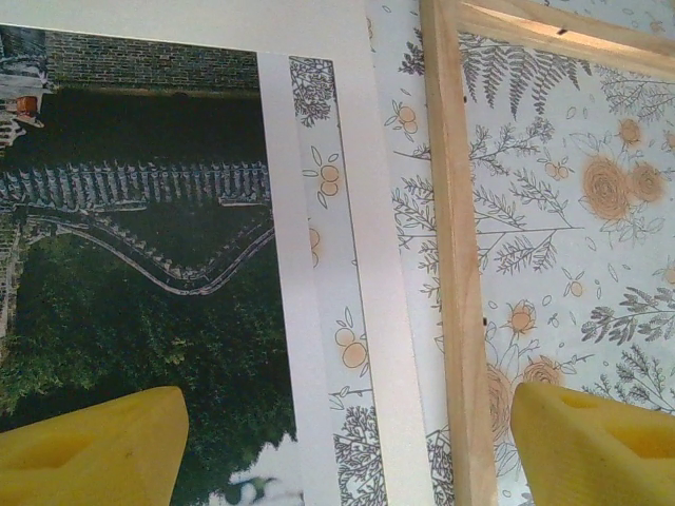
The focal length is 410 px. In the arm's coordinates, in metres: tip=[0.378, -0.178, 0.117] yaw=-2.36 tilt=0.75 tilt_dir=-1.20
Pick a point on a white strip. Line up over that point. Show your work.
White strip: pixel (289, 206)
Going straight down, the gripper lands at: (272, 376)
Error right in the image ≈ 0.006 m
Error up in the image ≈ 0.080 m
Image right, in the arm's axes = (cos(yaw), sin(yaw)) = (cos(-2.36), sin(-2.36)) = (-0.710, -0.704)
Image up, in the arm's axes = (-sin(yaw), cos(yaw)) = (0.704, -0.710)
Move = error right · image right + error up · image up = 0.006 · (-0.710, -0.704) + 0.080 · (0.704, -0.710) = (0.052, -0.061) m
Target = tip + move = (0.378, -0.178) + (0.052, -0.061) = (0.430, -0.239) m
Distance to move = √(0.052² + (-0.061)²) = 0.080 m
Lined up before the move (within 0.02 m)? 0.080 ≥ 0.02, so no
